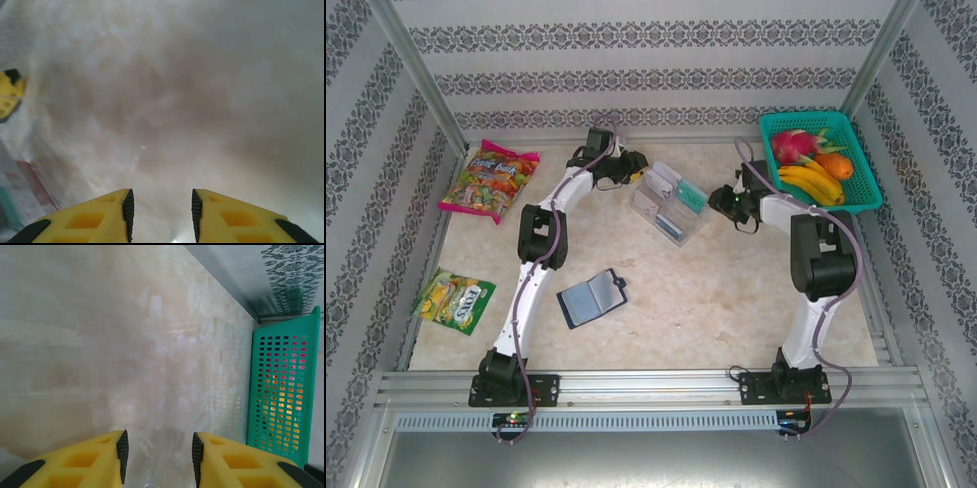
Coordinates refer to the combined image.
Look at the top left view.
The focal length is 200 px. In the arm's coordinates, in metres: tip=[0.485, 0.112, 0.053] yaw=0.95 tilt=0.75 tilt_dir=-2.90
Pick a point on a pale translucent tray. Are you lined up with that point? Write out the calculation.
Pale translucent tray: pixel (23, 162)
Spot straight below the gripper: (199, 180)
Gap right in the picture ≈ -0.248 m
Gap up in the picture ≈ -0.014 m (measured parallel to the ground, though from here the point appears above the landing spot)
Picture right, in the arm's axes = (cos(yaw), sin(yaw)) = (cos(0.95), sin(0.95)) = (0.582, 0.813)
Picture up, in the arm's axes = (-sin(yaw), cos(yaw)) = (-0.813, 0.582)
Move = gap right · picture right + gap up · picture up = -0.248 · (0.582, 0.813) + (-0.014) · (-0.813, 0.582) = (-0.133, -0.210) m
Target = tip + move = (0.485, 0.112) + (-0.133, -0.210) = (0.352, -0.098) m
Length of the move = √((-0.133)² + (-0.210)²) = 0.249 m
Lined up (within 0.02 m)? 0.249 ≥ 0.02, so no
